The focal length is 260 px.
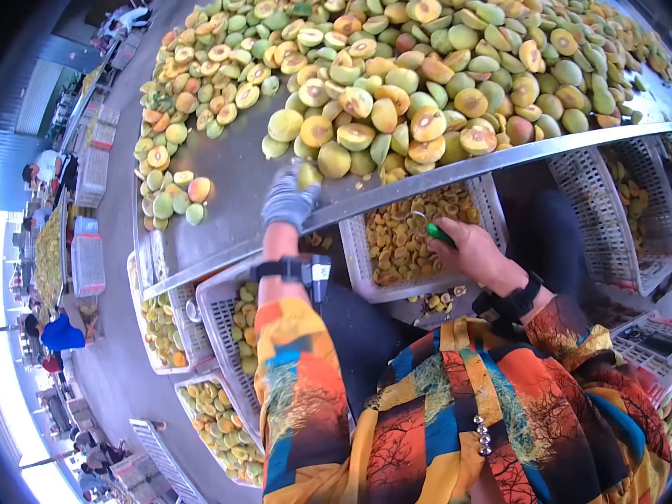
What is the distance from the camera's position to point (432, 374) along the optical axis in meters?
0.287

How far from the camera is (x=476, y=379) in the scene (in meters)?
0.223

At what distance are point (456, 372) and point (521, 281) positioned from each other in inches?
5.45

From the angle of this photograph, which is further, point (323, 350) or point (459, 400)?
point (323, 350)

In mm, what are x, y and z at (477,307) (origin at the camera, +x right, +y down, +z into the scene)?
(204, 80, 328)

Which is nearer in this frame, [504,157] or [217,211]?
[504,157]

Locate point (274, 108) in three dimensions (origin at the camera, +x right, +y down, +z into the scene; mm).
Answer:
(-152, -345, 542)

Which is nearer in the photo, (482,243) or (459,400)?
(459,400)

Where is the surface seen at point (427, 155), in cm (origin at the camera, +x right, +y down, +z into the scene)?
(13.2, -14.2, 34.4)

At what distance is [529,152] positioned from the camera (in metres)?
0.294

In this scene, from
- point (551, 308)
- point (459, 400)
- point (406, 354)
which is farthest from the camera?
point (406, 354)

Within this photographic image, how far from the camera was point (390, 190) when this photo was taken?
1.219 ft

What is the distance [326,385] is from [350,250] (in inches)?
13.82

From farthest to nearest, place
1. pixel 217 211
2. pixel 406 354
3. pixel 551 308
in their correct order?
pixel 217 211 → pixel 406 354 → pixel 551 308

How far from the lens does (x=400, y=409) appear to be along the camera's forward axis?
0.245 meters

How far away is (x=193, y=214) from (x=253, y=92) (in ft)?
1.069

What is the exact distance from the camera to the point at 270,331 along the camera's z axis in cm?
30.3

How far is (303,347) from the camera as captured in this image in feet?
1.016

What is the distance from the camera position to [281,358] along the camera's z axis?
28.9cm

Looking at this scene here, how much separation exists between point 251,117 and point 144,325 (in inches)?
38.37

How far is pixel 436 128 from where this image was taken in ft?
1.055

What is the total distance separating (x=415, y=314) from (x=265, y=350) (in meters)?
0.612

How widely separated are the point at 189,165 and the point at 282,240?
19.41 inches
